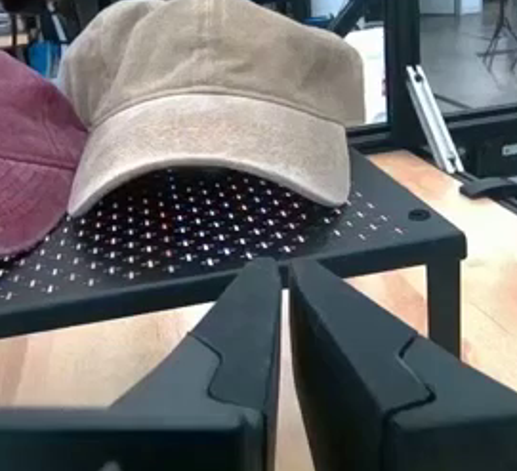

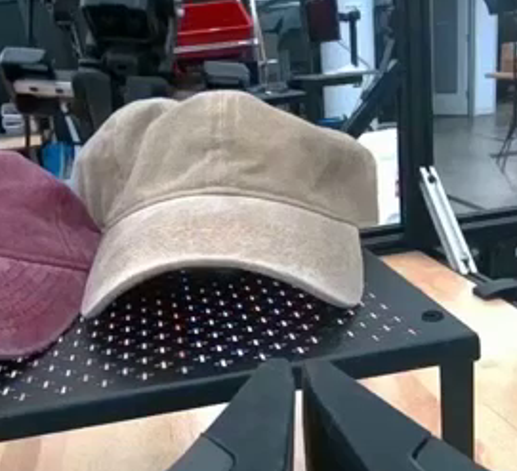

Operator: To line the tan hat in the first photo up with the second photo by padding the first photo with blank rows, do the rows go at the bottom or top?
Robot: top
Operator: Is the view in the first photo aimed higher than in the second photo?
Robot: no
